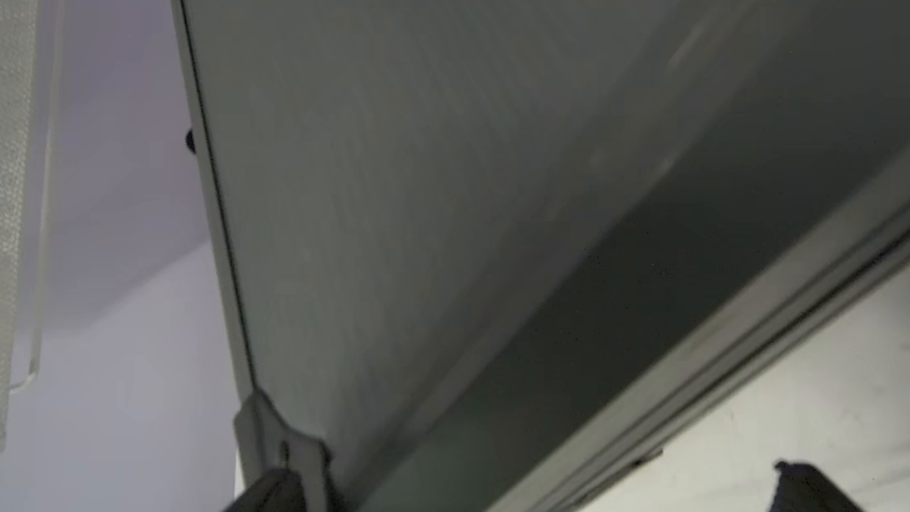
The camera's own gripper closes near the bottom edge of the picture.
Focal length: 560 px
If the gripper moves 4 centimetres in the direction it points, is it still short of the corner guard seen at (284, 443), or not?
no
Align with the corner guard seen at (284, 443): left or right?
Left, I think.
